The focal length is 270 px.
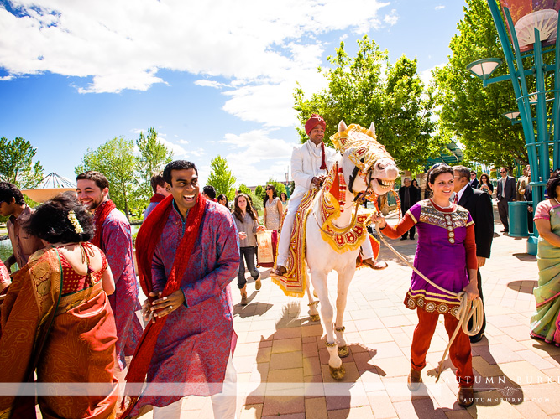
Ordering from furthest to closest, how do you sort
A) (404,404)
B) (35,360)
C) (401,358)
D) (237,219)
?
1. (237,219)
2. (401,358)
3. (404,404)
4. (35,360)

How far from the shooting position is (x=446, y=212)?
2312mm

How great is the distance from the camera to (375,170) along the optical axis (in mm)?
2156

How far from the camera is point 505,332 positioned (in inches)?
125

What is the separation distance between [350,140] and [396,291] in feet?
11.2

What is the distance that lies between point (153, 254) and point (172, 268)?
24 centimetres

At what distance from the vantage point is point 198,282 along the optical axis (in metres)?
1.82

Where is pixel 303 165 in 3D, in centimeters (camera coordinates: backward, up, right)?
(-377, 61, 33)

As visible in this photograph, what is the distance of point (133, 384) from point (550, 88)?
61.7ft

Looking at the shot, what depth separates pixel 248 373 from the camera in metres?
3.02

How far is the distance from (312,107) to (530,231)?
1097 cm

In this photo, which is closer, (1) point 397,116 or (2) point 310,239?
(2) point 310,239

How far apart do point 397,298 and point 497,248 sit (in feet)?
15.5

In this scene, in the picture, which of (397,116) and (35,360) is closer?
(35,360)

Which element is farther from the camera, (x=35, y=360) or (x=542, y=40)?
(x=542, y=40)

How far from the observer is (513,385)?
2365 millimetres

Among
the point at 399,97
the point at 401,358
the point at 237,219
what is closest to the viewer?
the point at 401,358

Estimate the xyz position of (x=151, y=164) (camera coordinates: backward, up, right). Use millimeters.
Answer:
(-35182, 5610, -15947)

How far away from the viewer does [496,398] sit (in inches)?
89.3

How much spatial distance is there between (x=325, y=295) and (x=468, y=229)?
1.53 metres

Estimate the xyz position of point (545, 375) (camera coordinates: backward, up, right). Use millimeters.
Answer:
(-2431, -1539, 2466)

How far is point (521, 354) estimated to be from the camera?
9.04ft

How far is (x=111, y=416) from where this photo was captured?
191 cm
